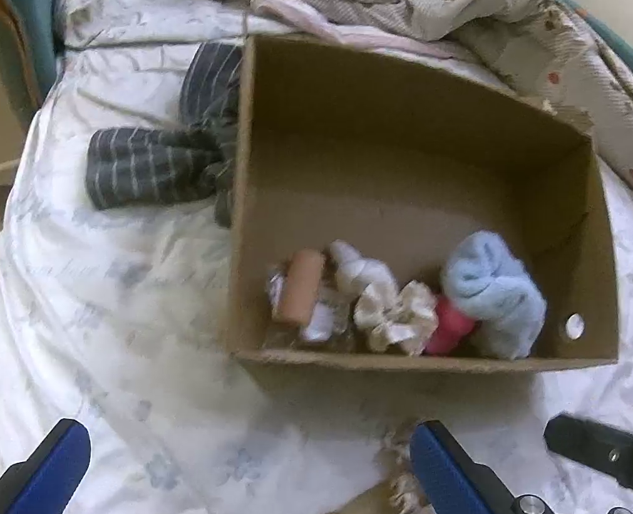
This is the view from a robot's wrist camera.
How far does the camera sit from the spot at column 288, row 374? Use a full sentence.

The spot at column 288, row 374 lies at roughly 245 mm from the camera.

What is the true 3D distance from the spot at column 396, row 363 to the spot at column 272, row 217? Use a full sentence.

Measured in 3D, the distance from the spot at column 396, row 363 to the spot at column 272, row 217 is 149 mm.

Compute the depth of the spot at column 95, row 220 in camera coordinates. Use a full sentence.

The range from the camera to the spot at column 95, row 220 is 281 mm.

